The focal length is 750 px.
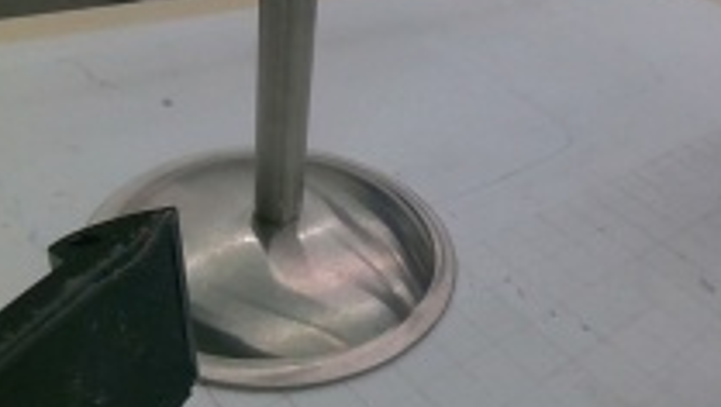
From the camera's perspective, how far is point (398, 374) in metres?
0.272

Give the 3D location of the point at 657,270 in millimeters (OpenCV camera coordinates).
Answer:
(139, 32, 334)

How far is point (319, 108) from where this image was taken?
42.0cm

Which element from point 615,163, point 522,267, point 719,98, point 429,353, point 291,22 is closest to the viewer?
point 291,22

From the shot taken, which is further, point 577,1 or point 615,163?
point 577,1

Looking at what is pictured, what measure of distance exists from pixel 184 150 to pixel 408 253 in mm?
125

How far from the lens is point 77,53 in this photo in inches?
17.39

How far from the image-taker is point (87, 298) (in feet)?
0.241

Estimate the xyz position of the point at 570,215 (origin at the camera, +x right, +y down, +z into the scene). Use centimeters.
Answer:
(10.6, 0.6, 36.4)

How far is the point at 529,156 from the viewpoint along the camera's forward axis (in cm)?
40.4

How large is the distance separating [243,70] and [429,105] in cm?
10.9

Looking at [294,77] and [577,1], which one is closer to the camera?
[294,77]

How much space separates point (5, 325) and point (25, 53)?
0.407 m

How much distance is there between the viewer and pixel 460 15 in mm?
559

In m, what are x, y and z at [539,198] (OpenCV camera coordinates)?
(0.092, -0.003, 0.372)

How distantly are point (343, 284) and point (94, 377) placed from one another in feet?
0.754

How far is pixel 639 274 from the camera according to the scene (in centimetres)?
33.0

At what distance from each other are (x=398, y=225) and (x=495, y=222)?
4.9 cm

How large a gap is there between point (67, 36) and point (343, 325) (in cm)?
27.2

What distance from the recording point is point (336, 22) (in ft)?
1.695

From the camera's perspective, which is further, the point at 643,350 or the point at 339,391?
the point at 643,350

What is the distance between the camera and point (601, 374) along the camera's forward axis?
0.917ft

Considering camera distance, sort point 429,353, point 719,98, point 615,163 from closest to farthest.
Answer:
point 429,353
point 615,163
point 719,98
